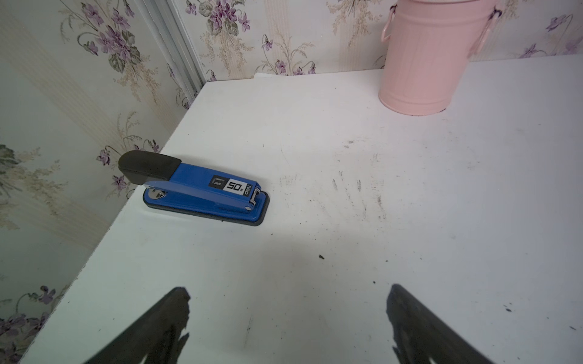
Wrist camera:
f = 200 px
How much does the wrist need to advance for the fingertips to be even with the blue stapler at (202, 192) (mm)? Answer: 107 millimetres
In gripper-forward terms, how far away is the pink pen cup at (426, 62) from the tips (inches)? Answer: 7.6 inches
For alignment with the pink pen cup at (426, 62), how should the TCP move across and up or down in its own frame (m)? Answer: right: 0.153 metres and up: 0.094 metres
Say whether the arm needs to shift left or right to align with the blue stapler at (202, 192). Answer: left
